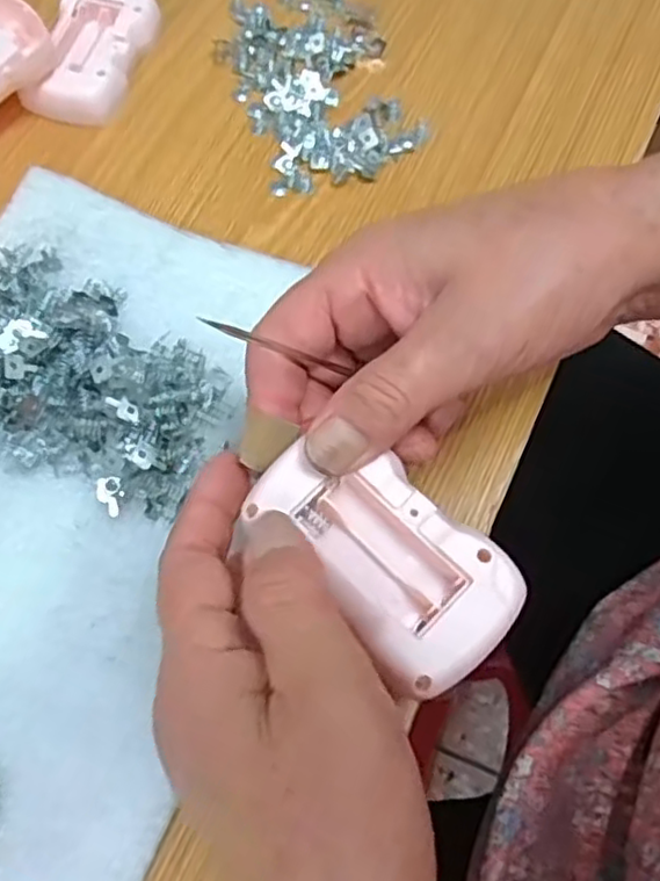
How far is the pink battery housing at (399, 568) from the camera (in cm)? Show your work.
Opposite edges: (281, 454), (486, 659)
Real size ~ 9.1 cm
Size in the image = sqrt((486 - 281)**2 + (659 - 454)**2) = 290 px
Focal length ~ 750 px
Distance = focal length * real size / size in the image = 750 * 9.1 / 290 = 23.5 cm
